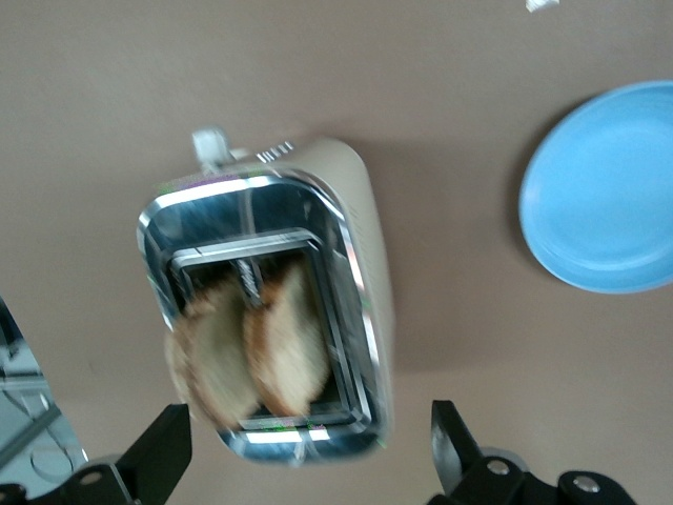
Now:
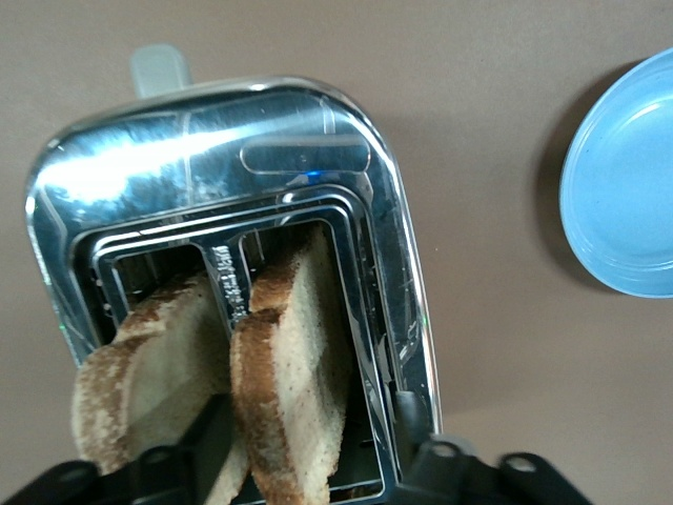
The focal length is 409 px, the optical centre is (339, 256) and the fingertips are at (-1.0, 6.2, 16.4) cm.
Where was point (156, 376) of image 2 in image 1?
[210, 335]
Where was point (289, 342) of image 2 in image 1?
[279, 320]
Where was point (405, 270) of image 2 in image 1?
[353, 282]
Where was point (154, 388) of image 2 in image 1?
[208, 341]
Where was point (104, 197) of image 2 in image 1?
[179, 233]
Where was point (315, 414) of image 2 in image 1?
[302, 362]
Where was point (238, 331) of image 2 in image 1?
[247, 313]
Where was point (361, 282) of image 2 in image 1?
[327, 288]
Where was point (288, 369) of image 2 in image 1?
[279, 335]
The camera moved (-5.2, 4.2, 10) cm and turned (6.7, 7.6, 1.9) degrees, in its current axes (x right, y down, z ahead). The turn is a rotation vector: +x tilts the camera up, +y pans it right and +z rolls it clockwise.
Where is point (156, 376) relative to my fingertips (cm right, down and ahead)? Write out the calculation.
Same point in image 1: (210, 335)
Lens distortion: small
Corrected for the turn = (210, 335) rotated by (-6.7, -7.6, -1.9) degrees = (146, 397)
Shift in y = 397 - 376 = 21 px
Pixels from centre = 397 - 256 = 141 px
Depth = (focal length * move down - pixels from centre * move ahead) / shift = (409 * 4.2 - 141 * 10) / 21 = (1717.8 - 1410) / 21 = 307.8 / 21 = 14.7 cm
Right of the camera = (x - centre x) * depth / focal length = (156 - 339) * 14.7 / 409 = -6.6 cm
Down from the camera = (y - centre y) * depth / focal length = (376 - 256) * 14.7 / 409 = 4.3 cm
From the fingertips = (right, down, depth) - fingertips = (-6.6, 4.3, 14.7) - (-1.0, 6.2, 16.4) = (-5.6, -1.9, -1.7) cm
Between the fingers? no
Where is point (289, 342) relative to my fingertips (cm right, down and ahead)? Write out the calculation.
Same point in image 1: (279, 320)
Lens distortion: small
Corrected for the turn = (279, 320) rotated by (-6.7, -7.6, -1.9) degrees = (223, 376)
Shift in x = 223 - 289 = -66 px
Pixels from centre = 223 - 339 = -116 px
Depth = (focal length * move right - pixels from centre * move ahead) / shift = (409 * (-5.2) - (-116) * 10) / (-66) = (-2126.8 - (-1160)) / (-66) = -966.8 / (-66) = 14.6 cm
Right of the camera = (x - centre x) * depth / focal length = (289 - 339) * 14.6 / 409 = -1.8 cm
Down from the camera = (y - centre y) * depth / focal length = (342 - 256) * 14.6 / 409 = 3.1 cm
From the fingertips = (right, down, depth) - fingertips = (-1.8, 3.1, 14.6) - (-1.0, 6.2, 16.4) = (-0.8, -3.1, -1.8) cm
Between the fingers? no
